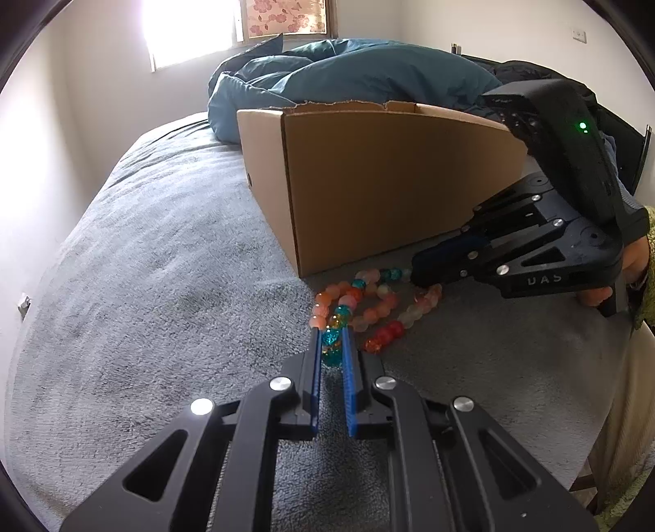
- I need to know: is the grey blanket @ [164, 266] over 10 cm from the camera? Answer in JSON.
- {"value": true}
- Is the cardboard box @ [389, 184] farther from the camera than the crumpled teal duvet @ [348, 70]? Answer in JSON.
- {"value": false}
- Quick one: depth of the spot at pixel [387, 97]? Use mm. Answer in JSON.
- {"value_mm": 487}
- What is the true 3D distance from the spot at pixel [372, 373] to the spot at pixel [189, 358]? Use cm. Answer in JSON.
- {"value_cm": 10.5}
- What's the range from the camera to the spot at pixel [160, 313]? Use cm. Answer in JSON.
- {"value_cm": 15.0}
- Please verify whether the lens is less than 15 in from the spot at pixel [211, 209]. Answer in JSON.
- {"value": true}
